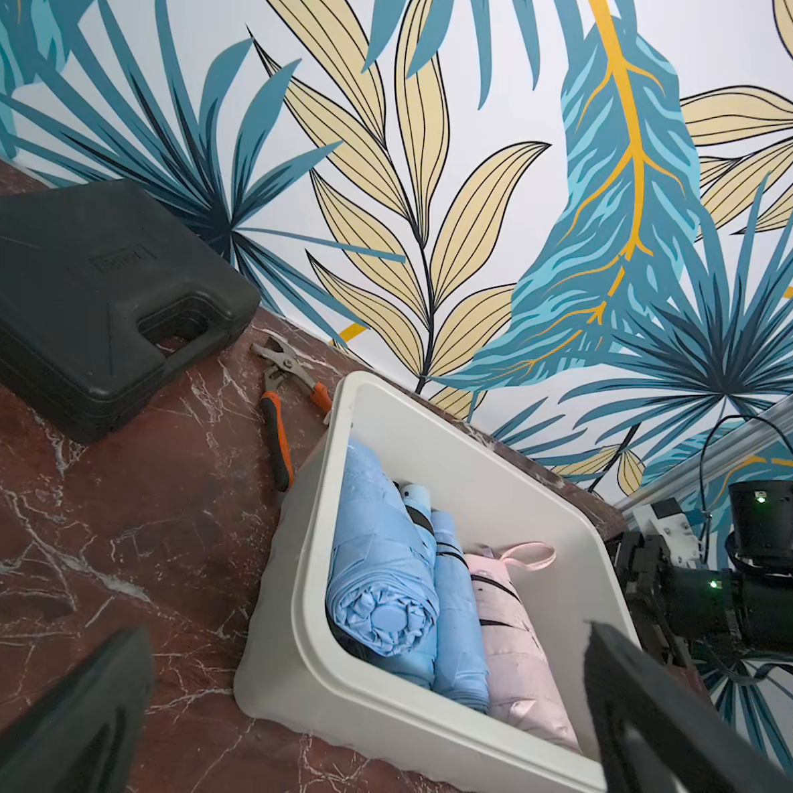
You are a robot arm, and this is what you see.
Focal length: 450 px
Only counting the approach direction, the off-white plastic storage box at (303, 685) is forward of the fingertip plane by 7.4 cm.
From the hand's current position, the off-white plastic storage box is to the left.
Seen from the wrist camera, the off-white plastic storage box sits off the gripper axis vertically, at 13.4 cm down.
